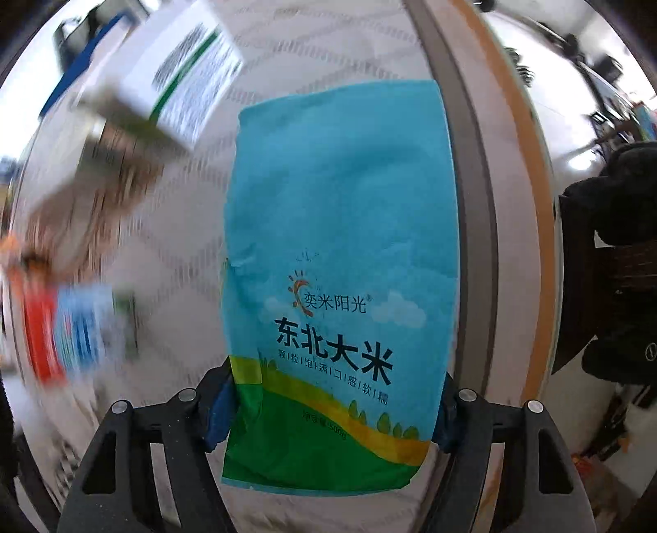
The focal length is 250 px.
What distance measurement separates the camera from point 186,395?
6.9 centimetres

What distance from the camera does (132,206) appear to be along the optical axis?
128 mm

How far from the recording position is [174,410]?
0.202 feet

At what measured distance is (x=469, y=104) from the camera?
11.4cm

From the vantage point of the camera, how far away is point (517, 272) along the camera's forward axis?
11.3 centimetres

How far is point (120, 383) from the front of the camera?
14.1cm

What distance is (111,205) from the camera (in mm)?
122

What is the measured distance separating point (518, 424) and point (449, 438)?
0.079ft

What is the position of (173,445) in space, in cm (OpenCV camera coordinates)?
(-3.9, 4.3, 4.6)

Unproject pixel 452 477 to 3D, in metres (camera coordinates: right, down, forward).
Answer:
(0.028, 0.044, 0.038)

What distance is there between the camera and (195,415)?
0.208 ft
